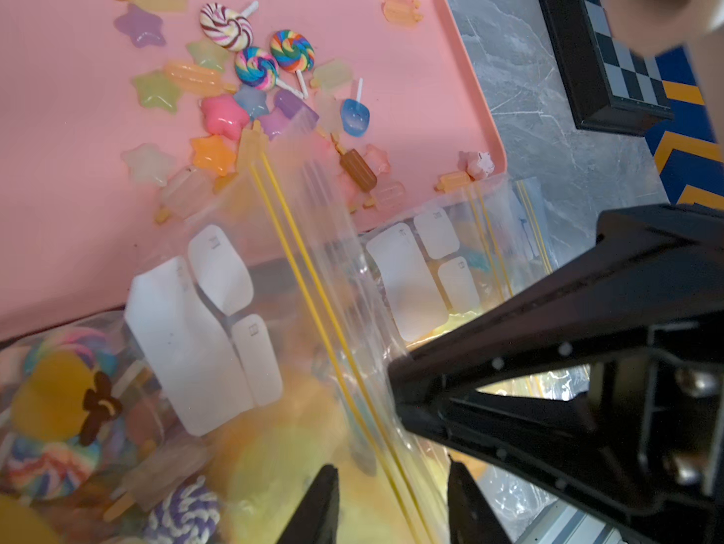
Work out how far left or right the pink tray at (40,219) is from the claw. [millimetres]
left 157 mm
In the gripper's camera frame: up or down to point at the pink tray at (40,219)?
up
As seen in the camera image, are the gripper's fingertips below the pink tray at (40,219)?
yes
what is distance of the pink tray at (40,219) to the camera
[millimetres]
147 mm
